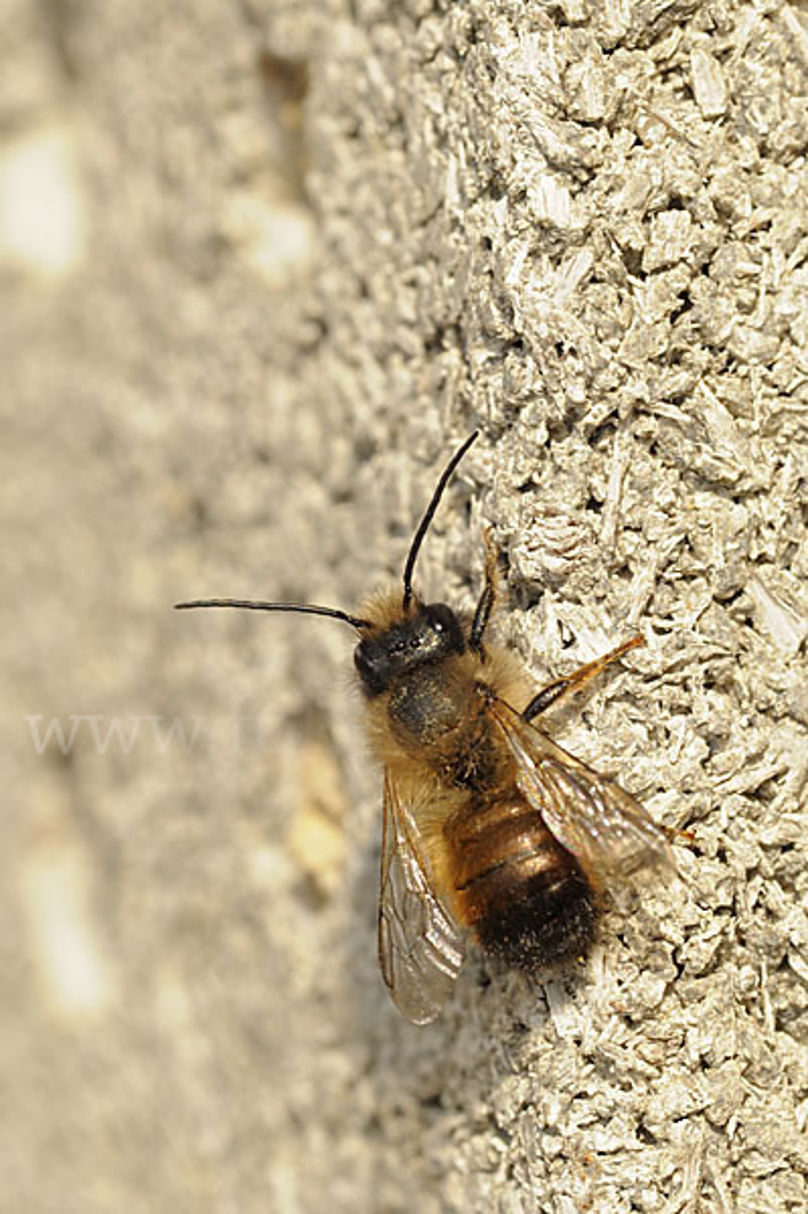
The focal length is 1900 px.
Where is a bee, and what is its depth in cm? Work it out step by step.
Pixel: (478, 792)
Endpoints: (446, 468), (535, 974)
Apparent size = sqrt((535 - 446)**2 + (974 - 468)**2) = 514 px
True size ~ 1.3 cm
Depth = focal length * true size / apparent size = 1900 * 1.3 / 514 = 4.8 cm
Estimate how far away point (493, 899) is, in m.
0.05
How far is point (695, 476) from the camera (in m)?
0.05
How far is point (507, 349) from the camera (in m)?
0.05
